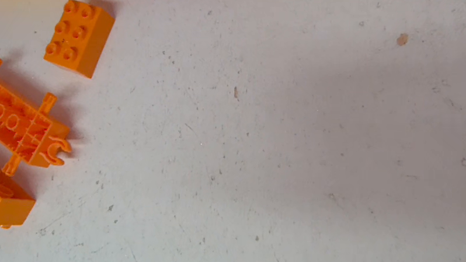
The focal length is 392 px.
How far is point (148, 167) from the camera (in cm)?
26.9
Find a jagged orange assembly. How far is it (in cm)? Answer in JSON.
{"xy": [8, 114], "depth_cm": 28.5}
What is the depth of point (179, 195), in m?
0.259
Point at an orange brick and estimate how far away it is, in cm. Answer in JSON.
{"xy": [78, 38], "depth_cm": 28.6}
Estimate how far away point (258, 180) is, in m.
0.247
